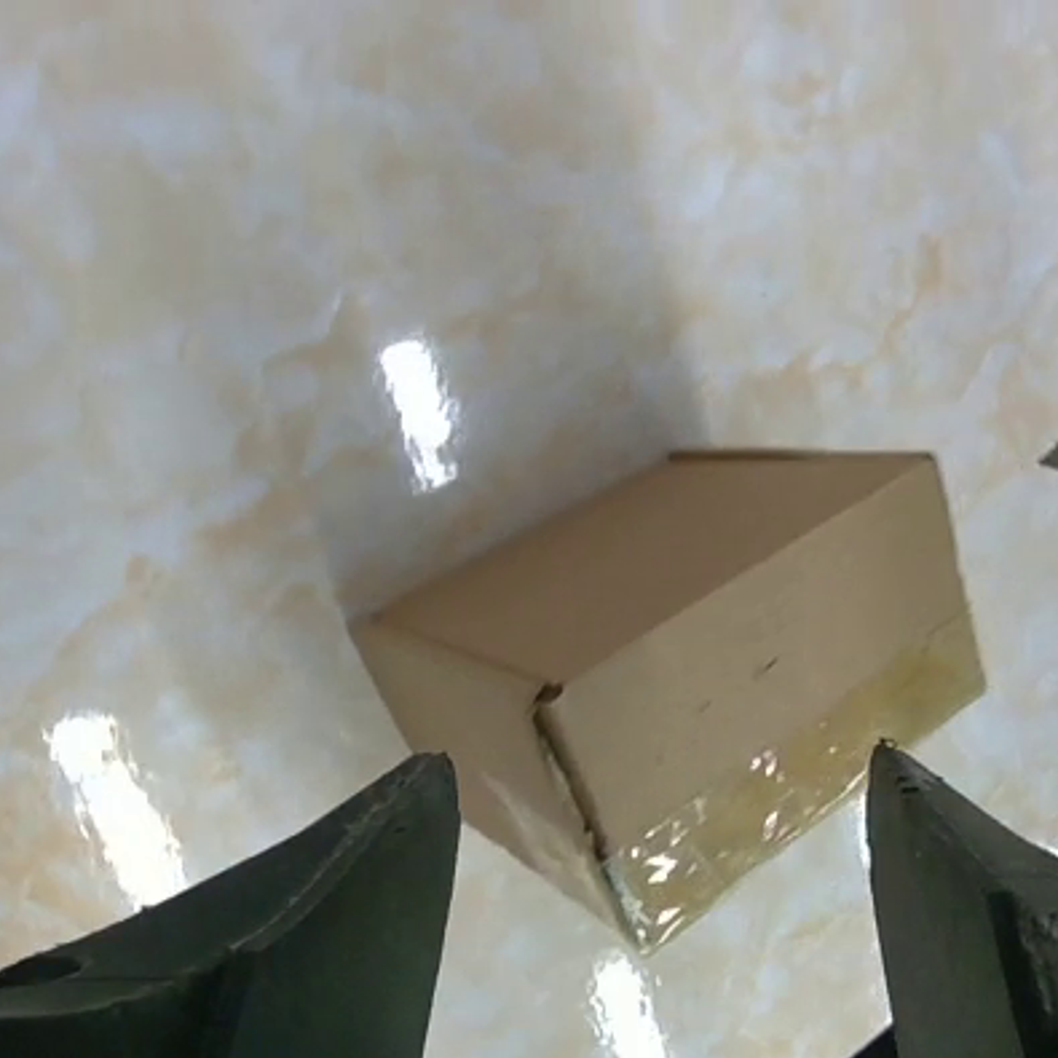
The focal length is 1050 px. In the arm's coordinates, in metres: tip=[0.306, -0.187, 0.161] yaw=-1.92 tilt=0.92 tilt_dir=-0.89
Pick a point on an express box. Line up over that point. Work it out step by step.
Express box: pixel (692, 673)
Going straight down, the gripper lands at: (493, 717)
Offset right in the image ~ 0.037 m
Offset up in the image ~ 0.007 m
Image right, in the arm's axes = (cos(yaw), sin(yaw)) = (cos(-1.92), sin(-1.92)) = (-0.342, -0.940)
Image up, in the arm's axes = (-sin(yaw), cos(yaw)) = (0.940, -0.342)
Move = offset right * image right + offset up * image up = 0.037 * (-0.342, -0.940) + 0.007 * (0.940, -0.342) = (-0.006, -0.037) m
Goal = tip + move = (0.306, -0.187) + (-0.006, -0.037) = (0.300, -0.224) m
Distance to move = sqrt((-0.006)**2 + (-0.037)**2) = 0.037 m
Lined up before moving (within 0.02 m)? 0.037 >= 0.02, so no
